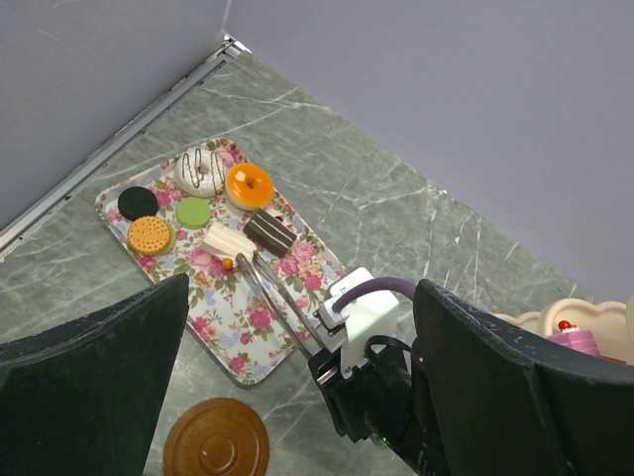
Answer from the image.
* **the chocolate slice at (263, 228) estimated length:** 6.3 cm
* **width (the chocolate slice at (263, 228)):** 3.9 cm
* **measured depth of the chocolate slice at (263, 228):** 51.5 cm
* **camera depth of the floral tray at (230, 319):** 47.3 cm
* **the orange doughnut at (248, 182) depth estimate:** 53.5 cm
* **object width the orange doughnut at (248, 182):** 6.6 cm
